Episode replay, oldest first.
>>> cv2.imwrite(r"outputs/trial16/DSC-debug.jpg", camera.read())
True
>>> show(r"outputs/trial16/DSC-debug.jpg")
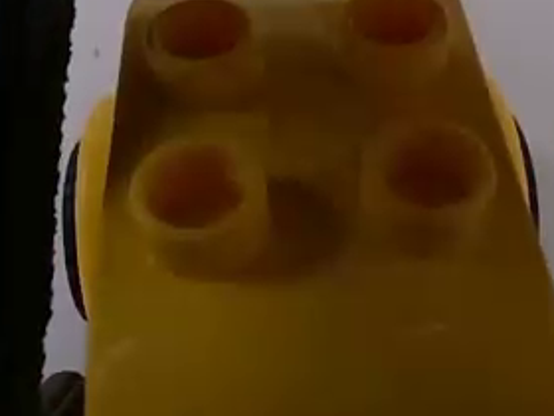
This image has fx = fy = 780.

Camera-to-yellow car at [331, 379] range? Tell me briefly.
Maybe 6.0 cm.
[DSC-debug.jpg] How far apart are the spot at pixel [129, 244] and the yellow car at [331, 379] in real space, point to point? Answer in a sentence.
I get 2.0 cm.
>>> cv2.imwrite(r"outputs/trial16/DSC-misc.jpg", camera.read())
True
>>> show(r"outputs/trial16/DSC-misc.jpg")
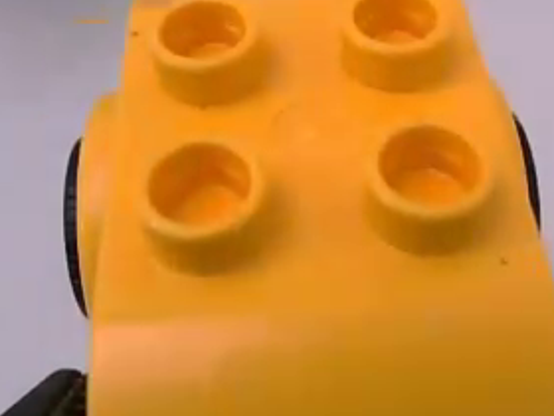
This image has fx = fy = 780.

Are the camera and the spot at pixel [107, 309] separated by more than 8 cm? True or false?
False
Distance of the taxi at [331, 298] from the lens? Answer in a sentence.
The depth is 6.3 cm.
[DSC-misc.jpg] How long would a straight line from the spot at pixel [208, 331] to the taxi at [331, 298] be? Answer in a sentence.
The distance is about 1.0 cm.
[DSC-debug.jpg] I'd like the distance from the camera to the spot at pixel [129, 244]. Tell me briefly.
6.6 cm.
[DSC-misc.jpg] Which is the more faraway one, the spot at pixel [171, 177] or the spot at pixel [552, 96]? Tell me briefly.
Probably the spot at pixel [552, 96].
